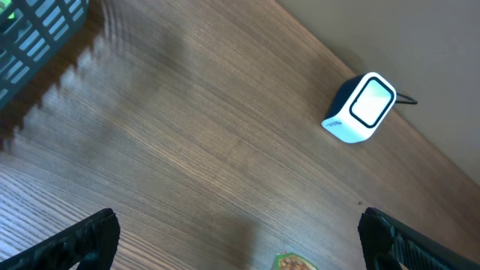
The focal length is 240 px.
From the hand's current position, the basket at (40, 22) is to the left.
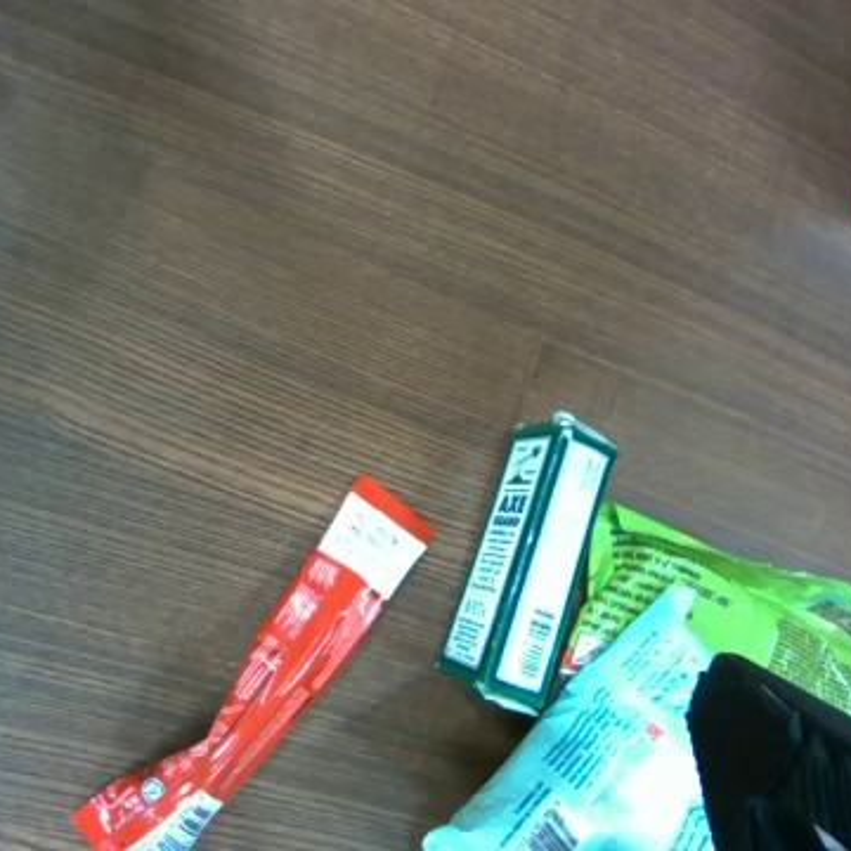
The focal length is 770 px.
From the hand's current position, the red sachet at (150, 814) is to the left.
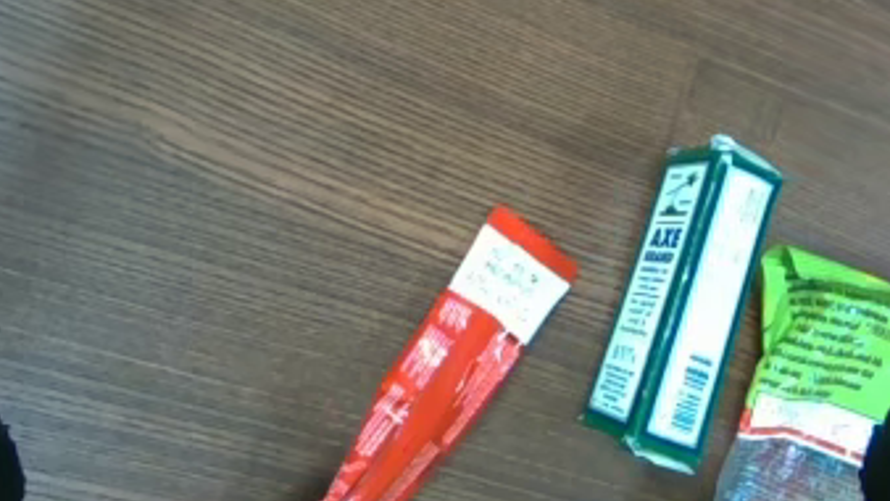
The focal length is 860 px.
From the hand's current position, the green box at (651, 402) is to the right.
